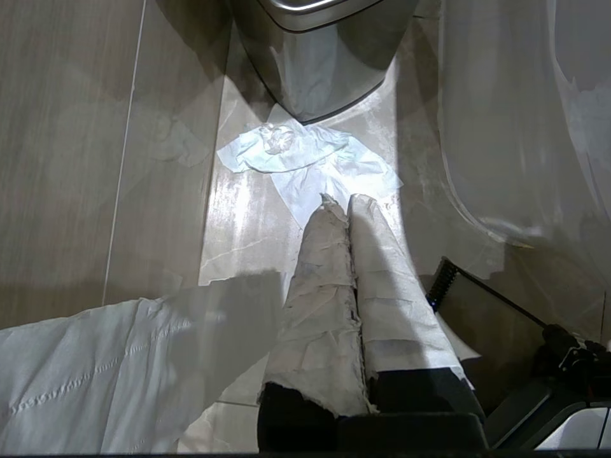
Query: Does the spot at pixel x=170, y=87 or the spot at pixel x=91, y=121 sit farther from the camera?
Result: the spot at pixel x=170, y=87
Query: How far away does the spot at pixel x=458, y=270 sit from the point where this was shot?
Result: 634 millimetres
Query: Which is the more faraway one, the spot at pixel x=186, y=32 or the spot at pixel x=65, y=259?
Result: the spot at pixel x=186, y=32
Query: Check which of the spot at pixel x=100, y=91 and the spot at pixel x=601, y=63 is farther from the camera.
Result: the spot at pixel x=100, y=91
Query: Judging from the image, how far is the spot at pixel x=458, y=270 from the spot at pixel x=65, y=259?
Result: 533 millimetres
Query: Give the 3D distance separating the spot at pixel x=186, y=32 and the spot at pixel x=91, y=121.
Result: 212 millimetres
